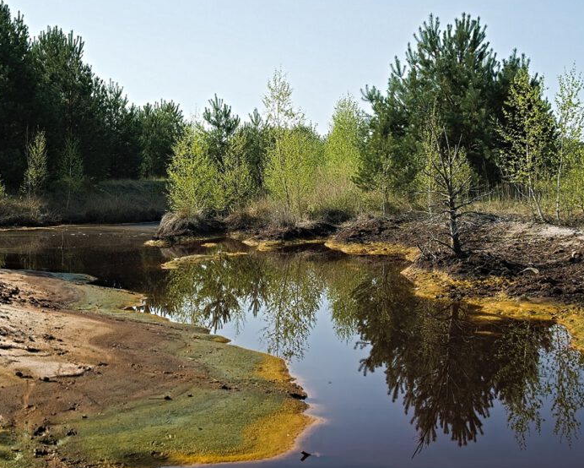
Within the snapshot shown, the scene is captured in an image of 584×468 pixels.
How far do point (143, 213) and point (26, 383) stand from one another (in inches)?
1608

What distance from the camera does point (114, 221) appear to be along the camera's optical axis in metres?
45.7

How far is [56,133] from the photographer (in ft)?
146

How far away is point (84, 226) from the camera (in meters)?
40.9

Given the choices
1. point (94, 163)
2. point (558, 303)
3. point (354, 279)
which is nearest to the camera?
point (558, 303)

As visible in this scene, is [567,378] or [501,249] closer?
[567,378]

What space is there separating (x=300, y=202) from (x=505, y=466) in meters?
26.4

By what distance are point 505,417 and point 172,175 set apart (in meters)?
27.9

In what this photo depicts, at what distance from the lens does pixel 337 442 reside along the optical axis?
7.32m

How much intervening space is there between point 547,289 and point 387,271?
6.63 metres

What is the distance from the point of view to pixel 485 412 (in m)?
8.31

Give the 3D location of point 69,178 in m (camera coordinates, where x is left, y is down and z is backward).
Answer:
(15.91, -3.97, -43.83)

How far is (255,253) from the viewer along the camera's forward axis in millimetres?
26273

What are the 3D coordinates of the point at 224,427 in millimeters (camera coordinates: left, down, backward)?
(807, 2296, -7368)

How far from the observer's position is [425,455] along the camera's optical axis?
277 inches

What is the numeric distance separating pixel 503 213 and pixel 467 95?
560cm

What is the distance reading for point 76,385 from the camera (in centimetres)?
808

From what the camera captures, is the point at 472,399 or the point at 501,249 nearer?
the point at 472,399

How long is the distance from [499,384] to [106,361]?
5.89 meters

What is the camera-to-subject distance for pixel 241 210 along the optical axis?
36.6 metres

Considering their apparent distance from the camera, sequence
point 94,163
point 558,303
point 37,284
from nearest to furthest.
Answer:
point 558,303
point 37,284
point 94,163

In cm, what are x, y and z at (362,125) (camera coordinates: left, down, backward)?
(-373, -575, -3234)

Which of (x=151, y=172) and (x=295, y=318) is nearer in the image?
(x=295, y=318)
